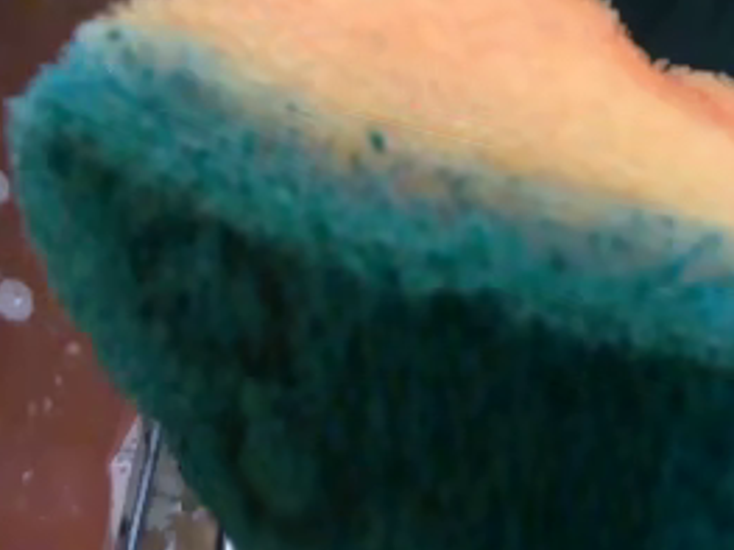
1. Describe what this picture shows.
A blurry close-up of a soft, fuzzy-edged, sponge-like object that is dark green below and yellow-orange above, in front of a reddish-brown surface with pale spots.
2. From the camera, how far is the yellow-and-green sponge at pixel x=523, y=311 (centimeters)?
5.5
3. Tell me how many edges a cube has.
A cube has 12 edges.
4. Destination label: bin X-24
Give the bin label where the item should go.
X-24
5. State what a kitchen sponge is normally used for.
Washing and scrubbing dishes
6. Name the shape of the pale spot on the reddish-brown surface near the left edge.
Roughly round
